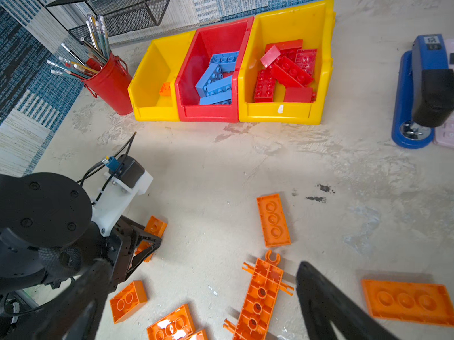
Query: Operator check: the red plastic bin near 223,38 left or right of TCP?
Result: right
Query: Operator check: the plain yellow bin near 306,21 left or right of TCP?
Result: right
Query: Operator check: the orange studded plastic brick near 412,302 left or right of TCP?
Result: right
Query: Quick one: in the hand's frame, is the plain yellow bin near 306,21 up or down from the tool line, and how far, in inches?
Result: up by 5.8in
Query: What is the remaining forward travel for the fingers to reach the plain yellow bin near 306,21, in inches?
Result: approximately 12.7in
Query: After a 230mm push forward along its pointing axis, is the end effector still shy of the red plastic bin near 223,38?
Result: yep
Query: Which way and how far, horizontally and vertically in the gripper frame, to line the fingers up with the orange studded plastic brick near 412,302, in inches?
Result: right by 8.0in and down by 4.1in
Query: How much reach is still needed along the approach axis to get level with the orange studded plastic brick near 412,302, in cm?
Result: approximately 4.6cm
